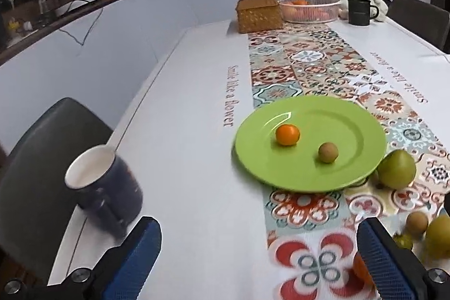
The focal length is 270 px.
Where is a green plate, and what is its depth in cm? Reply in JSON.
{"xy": [350, 168], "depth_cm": 33.4}
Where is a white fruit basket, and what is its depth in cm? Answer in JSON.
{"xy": [309, 9], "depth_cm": 89.9}
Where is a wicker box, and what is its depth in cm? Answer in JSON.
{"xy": [259, 13], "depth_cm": 87.6}
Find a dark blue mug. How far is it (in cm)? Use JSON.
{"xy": [105, 188], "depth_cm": 27.6}
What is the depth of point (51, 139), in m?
0.40
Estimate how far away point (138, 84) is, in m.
1.61
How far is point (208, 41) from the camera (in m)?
0.90
